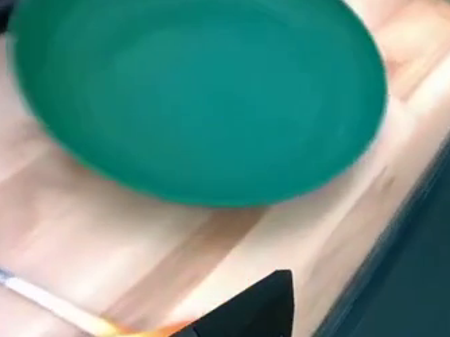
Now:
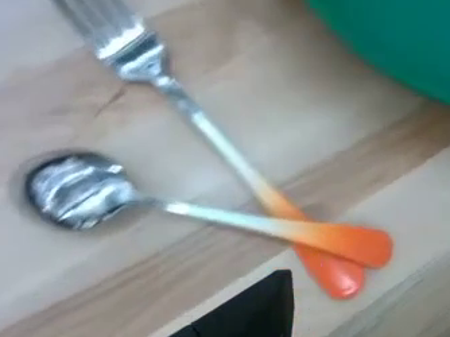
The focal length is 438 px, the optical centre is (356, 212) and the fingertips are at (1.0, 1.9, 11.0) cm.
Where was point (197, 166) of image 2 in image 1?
[21, 323]
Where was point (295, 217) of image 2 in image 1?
[123, 334]
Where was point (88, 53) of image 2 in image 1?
out of view
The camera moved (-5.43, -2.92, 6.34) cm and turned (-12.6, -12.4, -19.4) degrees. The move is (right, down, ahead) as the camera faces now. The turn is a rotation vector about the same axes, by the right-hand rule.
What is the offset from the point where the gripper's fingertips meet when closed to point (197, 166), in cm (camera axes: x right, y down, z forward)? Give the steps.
Match in image 1: (21, 323)
Lens distortion: too large to triangulate
Depth ≈ 22.2 cm
Right of the camera = (x - centre x) · depth / focal length = (197 - 356) · 22.2 / 438 = -8.1 cm
Down from the camera = (y - centre y) · depth / focal length = (166 - 212) · 22.2 / 438 = -2.3 cm
From the fingertips = (right, down, depth) - fingertips = (-8.1, -2.3, 22.2) - (1.0, 1.9, 11.0) = (-9.1, -4.2, 11.2) cm
Would closing now pinch that exact spot? no
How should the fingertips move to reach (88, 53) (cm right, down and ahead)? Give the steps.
Match in image 1: out of view, so can't triangulate
Depth ≈ 22.2 cm
Right of the camera ≈ -13.8 cm
Down from the camera ≈ -8.2 cm
From the fingertips = (right, down, depth) - fingertips = (-13.8, -8.2, 22.2) - (1.0, 1.9, 11.0) = (-14.8, -10.1, 11.2) cm
Would closing now pinch that exact spot? no
